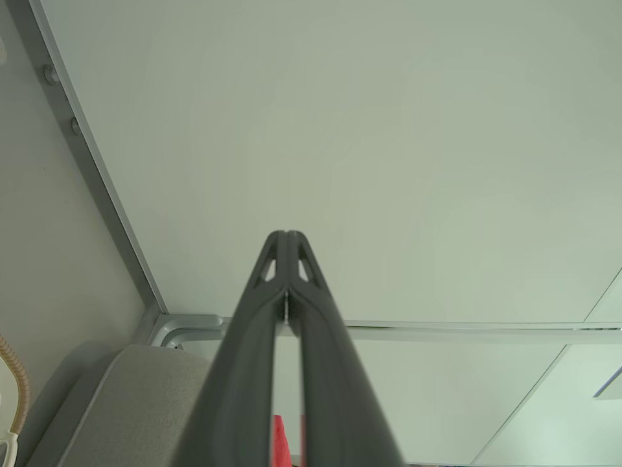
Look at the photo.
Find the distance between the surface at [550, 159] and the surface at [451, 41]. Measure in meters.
Looks like 0.274 m.

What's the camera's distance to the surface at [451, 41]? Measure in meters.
Its depth is about 0.466 m.

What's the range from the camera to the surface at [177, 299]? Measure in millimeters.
The surface at [177, 299] sits about 820 mm away.

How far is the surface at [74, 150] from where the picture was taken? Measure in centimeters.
Roughly 60.6 cm.

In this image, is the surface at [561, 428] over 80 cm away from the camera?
yes

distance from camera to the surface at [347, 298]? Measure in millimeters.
It's 803 mm away.

